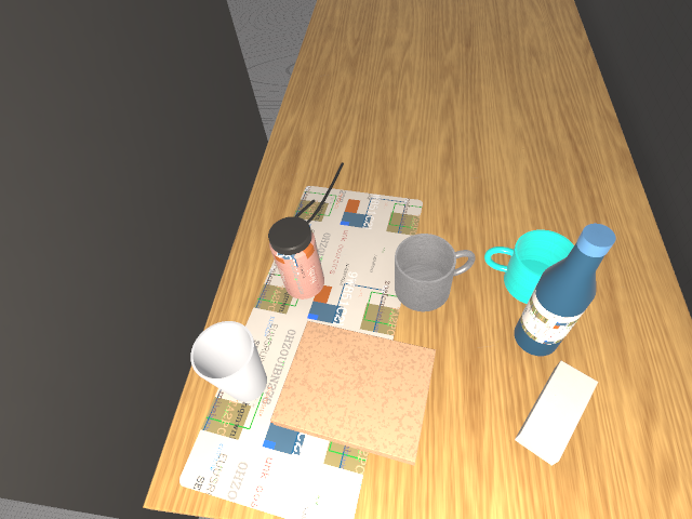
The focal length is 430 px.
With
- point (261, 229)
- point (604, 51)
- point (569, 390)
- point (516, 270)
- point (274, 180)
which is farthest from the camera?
point (604, 51)

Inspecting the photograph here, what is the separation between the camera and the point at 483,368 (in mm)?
594

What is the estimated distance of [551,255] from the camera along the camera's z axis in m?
0.655

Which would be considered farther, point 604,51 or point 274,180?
point 604,51

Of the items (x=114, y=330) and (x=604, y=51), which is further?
(x=604, y=51)

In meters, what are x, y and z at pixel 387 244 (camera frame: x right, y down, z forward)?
(0.070, -0.025, 0.730)

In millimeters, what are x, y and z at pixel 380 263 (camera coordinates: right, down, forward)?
(56, 6, 709)

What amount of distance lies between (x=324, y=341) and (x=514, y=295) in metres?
0.293

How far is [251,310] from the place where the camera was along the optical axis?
0.679 meters

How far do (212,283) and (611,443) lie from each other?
1.112 m

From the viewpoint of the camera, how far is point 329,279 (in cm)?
70.0

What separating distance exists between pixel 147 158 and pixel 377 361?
0.735 meters

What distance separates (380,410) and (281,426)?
0.133 metres

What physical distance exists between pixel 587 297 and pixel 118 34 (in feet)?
3.155

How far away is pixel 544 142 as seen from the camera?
84.2 centimetres

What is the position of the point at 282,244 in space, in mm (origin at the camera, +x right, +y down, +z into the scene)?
(-85, -20, 579)

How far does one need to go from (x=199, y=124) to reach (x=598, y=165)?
0.993m

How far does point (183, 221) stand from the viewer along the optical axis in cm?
115.1

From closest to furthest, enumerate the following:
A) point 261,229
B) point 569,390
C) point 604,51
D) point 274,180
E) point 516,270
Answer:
1. point 569,390
2. point 516,270
3. point 261,229
4. point 274,180
5. point 604,51

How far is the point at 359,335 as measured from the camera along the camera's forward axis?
611 millimetres

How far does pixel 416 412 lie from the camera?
0.543 m

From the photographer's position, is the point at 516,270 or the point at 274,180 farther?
the point at 274,180

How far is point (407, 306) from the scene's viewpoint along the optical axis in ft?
2.152
